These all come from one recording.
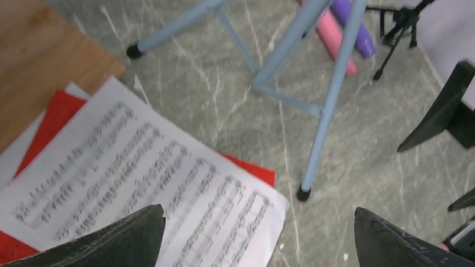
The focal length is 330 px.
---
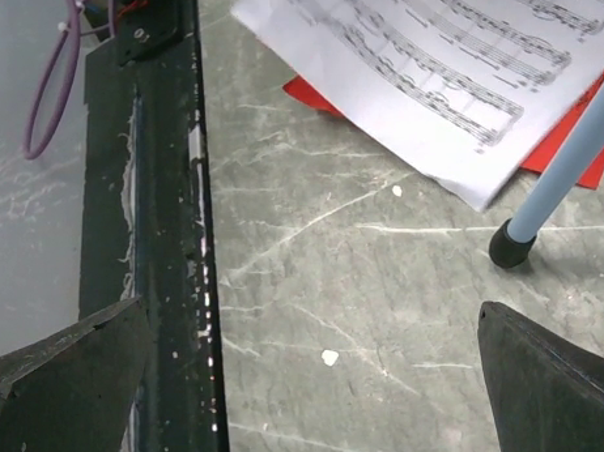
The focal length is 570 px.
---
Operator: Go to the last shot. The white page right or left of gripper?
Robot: Right
